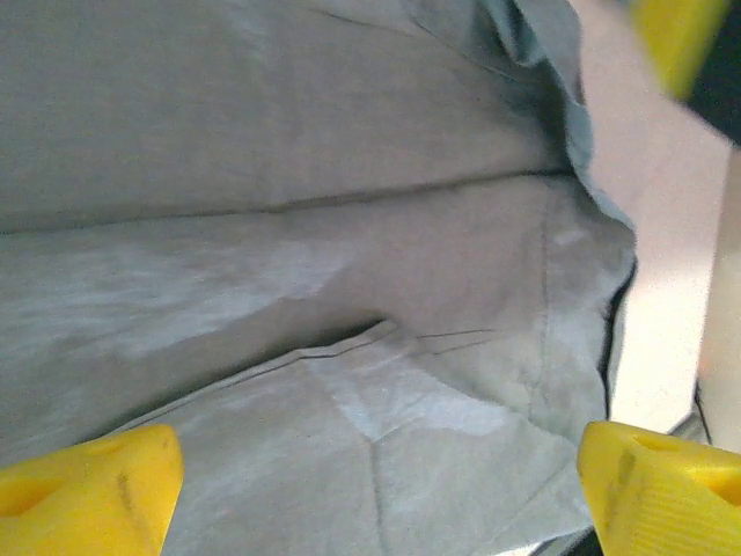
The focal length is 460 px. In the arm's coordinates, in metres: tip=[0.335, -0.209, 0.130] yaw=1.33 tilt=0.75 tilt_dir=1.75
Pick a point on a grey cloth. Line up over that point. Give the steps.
Grey cloth: pixel (296, 174)
Going straight down, the gripper lands at: (198, 335)
Offset right in the image ≈ 0.045 m
Offset up in the image ≈ 0.061 m
Image right, in the arm's axes = (cos(yaw), sin(yaw)) = (cos(1.33), sin(1.33)) = (0.238, 0.971)
Image up, in the arm's axes = (-sin(yaw), cos(yaw)) = (-0.971, 0.238)
Move = offset right × image right + offset up × image up = 0.045 × (0.238, 0.971) + 0.061 × (-0.971, 0.238) = (-0.049, 0.058) m
Goal = tip + move = (0.335, -0.209) + (-0.049, 0.058) = (0.286, -0.151) m
Length of the move = √((-0.049)² + 0.058²) = 0.076 m
Already lined up (within 0.02 m)? 0.076 ≥ 0.02, so no
